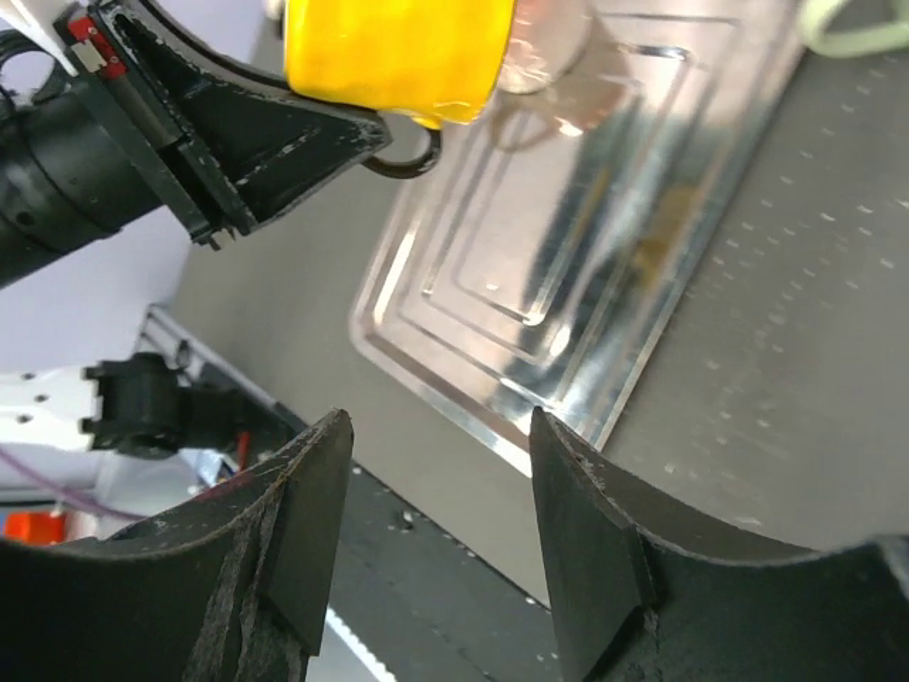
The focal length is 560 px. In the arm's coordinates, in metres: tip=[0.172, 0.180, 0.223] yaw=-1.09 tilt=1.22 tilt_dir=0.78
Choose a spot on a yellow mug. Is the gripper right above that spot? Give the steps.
Yellow mug: pixel (421, 60)
Where the gripper would land: (682, 455)
Offset right in the image ~ -0.029 m
Offset up in the image ~ 0.145 m
Image right, in the arm's axes = (cos(yaw), sin(yaw)) = (cos(-1.09), sin(-1.09)) = (0.462, -0.887)
Image up, in the arm's axes = (-sin(yaw), cos(yaw)) = (0.887, 0.462)
Move = offset right * image right + offset up * image up = -0.029 * (0.462, -0.887) + 0.145 * (0.887, 0.462) = (0.115, 0.093) m
Goal = tip + move = (0.172, 0.180) + (0.115, 0.093) = (0.287, 0.273) m
Distance to move = sqrt(0.115**2 + 0.093**2) = 0.148 m
Lined up (within 0.02 m)? 0.148 >= 0.02, so no
